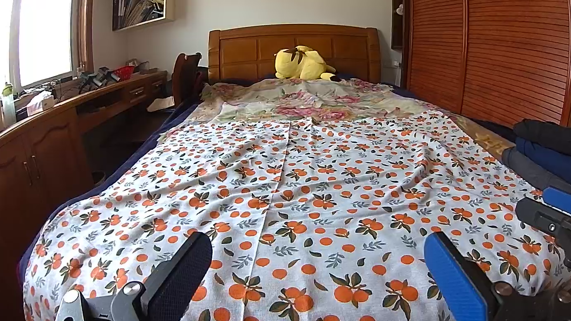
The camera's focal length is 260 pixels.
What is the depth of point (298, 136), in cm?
84.0
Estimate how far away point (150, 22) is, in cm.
147.1
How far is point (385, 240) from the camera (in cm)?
38.5
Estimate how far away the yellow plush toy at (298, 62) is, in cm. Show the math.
True span ≈ 36.4 cm
Opposite edges: (274, 62), (326, 62)
Span in the image = 326 − 274 = 52 px
Depth = focal length × true span / span in the image = 260 × 36.4 / 52 = 182.0 cm
